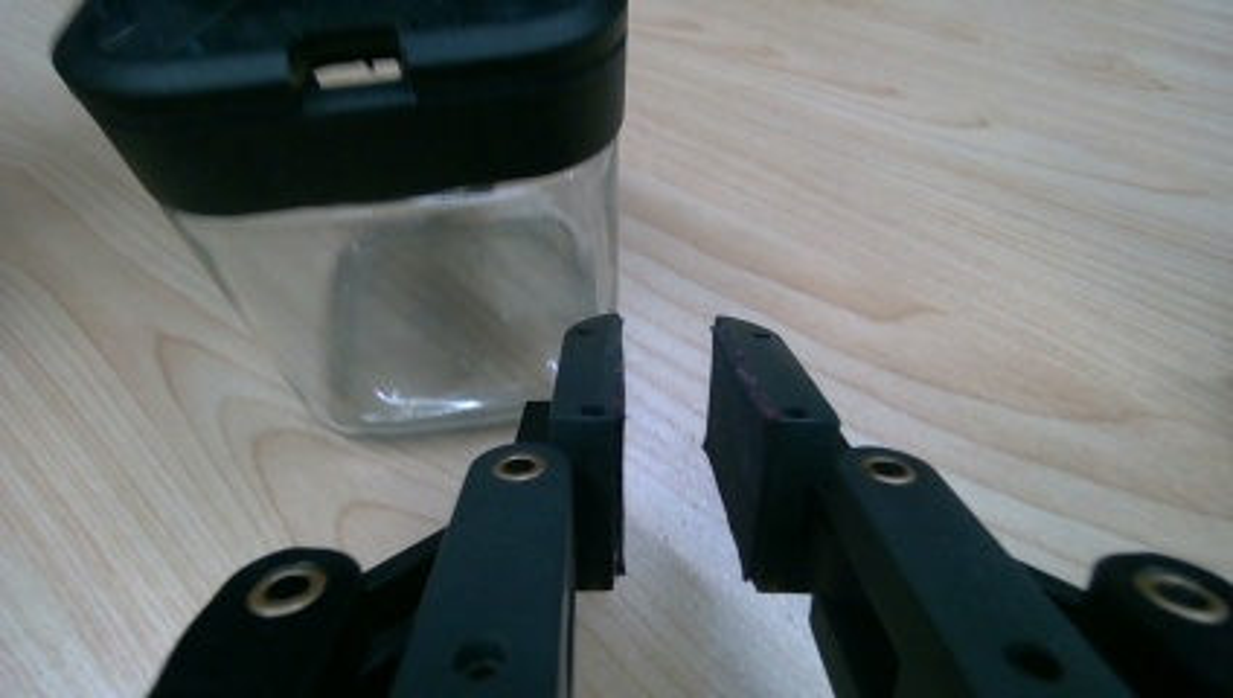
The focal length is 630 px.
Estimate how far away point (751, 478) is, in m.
0.080
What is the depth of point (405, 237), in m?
0.097
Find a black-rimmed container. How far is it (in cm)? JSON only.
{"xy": [364, 143], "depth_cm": 8.0}
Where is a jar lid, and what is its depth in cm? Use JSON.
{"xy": [271, 106], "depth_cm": 7.5}
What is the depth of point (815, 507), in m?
0.077
